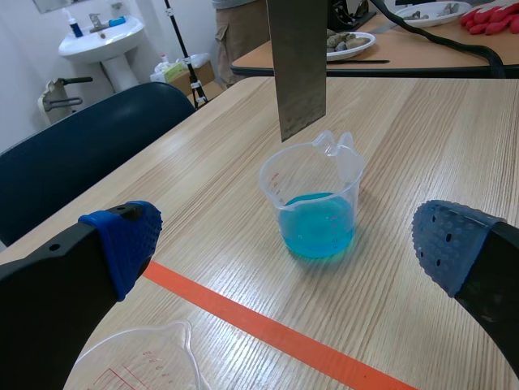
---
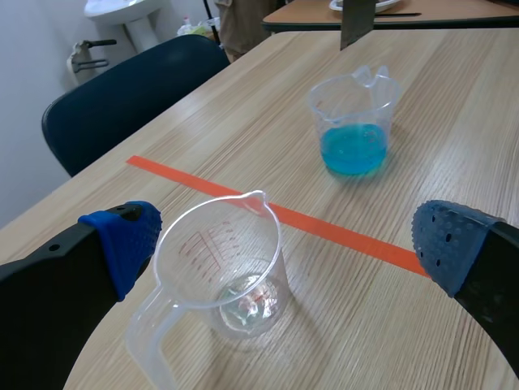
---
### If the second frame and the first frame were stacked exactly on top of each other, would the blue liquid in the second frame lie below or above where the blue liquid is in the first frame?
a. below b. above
b

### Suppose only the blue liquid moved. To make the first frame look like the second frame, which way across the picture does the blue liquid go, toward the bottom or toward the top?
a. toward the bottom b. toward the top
b

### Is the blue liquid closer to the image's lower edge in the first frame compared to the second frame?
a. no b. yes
b

